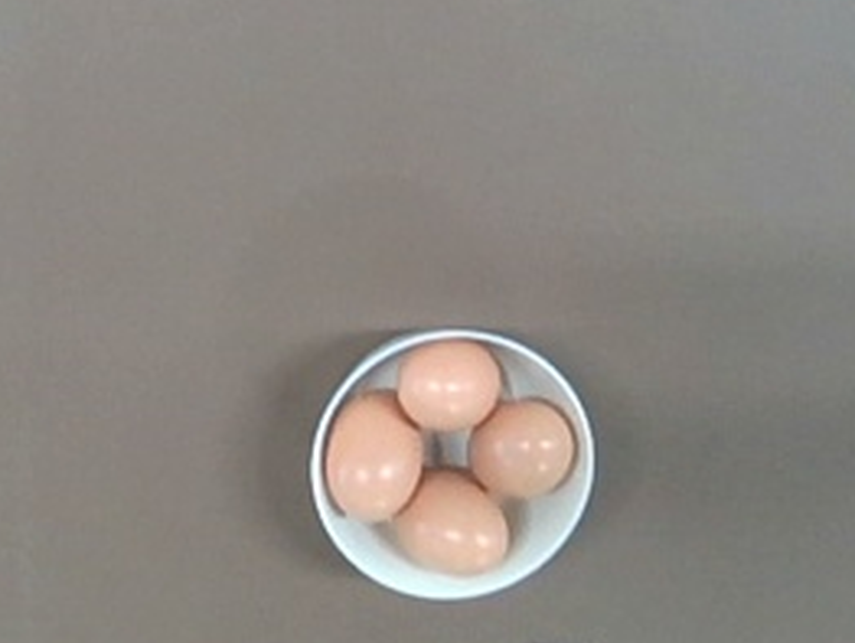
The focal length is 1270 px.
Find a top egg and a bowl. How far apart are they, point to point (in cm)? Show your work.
Top egg: at (448, 390), depth ≈ 51.5 cm
Bowl: at (543, 520), depth ≈ 54.9 cm
Difference in the image plane ≈ 7.7 cm
Depth difference = 54.9 − 51.5 = 3.4 cm
Distance = √(difference in the image plane² + depth difference²) = √(7.7² + 3.4²) = 8.4 cm
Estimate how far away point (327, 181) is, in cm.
55.3
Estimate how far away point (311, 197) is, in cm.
55.5
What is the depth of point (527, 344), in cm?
56.8
